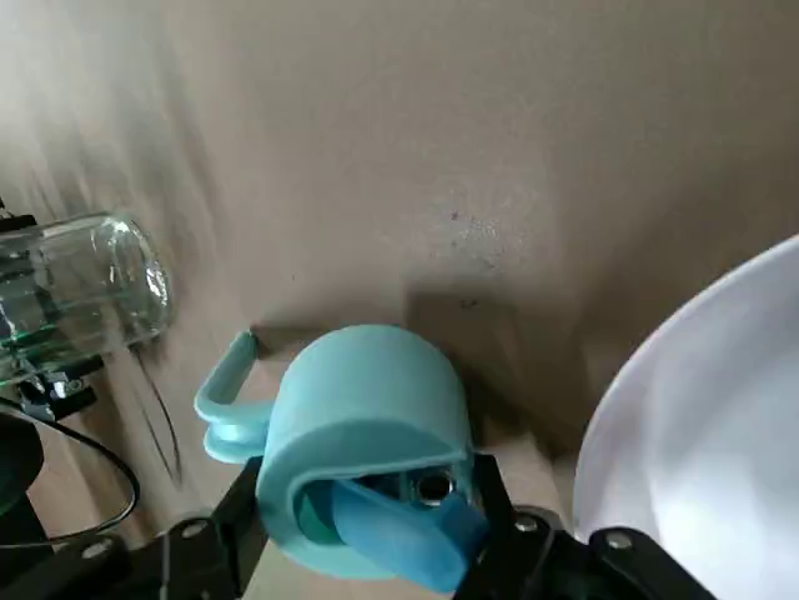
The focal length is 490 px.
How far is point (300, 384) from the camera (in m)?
0.135
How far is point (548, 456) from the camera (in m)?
0.153
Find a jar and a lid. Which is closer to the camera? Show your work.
Jar: pixel (81, 294), depth ~ 27.1 cm
Lid: pixel (363, 400), depth ~ 11.9 cm
Comparison: 11.9 < 27.1
Answer: lid
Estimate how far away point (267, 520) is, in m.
0.121
